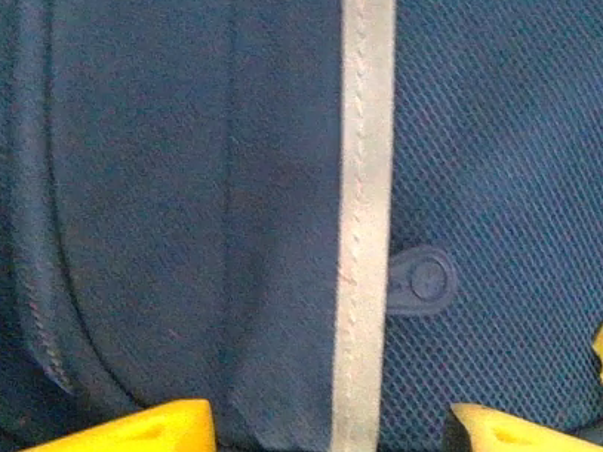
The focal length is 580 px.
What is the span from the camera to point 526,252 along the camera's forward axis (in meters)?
0.131

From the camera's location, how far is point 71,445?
79mm

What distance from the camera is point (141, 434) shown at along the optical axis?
83mm

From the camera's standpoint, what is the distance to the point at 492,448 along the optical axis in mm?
74

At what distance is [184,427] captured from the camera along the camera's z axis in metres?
0.084
